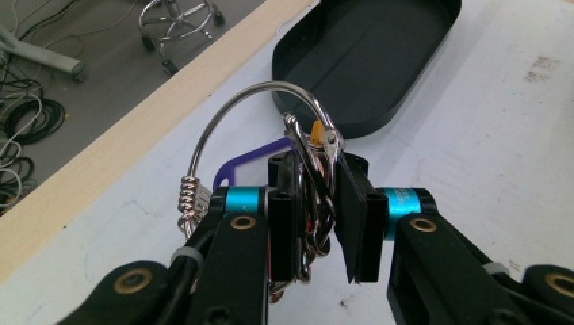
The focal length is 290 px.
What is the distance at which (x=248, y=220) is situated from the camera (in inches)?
2.86

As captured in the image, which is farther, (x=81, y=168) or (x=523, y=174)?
(x=81, y=168)

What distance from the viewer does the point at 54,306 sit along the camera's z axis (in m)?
0.249

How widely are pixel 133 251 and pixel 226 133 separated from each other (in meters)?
0.146

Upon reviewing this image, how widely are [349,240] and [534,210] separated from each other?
270mm

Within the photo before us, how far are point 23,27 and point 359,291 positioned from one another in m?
1.995

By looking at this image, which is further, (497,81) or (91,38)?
(91,38)

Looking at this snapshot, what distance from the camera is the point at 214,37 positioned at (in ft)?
4.298

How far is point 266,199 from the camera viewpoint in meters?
0.085

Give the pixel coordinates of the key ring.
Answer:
[259, 122]

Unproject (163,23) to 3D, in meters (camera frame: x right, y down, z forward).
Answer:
(-0.560, -0.627, 1.317)

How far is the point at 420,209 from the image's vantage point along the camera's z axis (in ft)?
0.258

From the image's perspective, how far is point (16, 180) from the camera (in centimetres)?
103.3

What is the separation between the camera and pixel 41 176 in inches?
41.56

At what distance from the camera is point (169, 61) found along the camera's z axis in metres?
1.220

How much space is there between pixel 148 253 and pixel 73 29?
65.07 inches

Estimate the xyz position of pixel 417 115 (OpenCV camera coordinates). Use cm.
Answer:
(14.1, -5.1, 31.8)
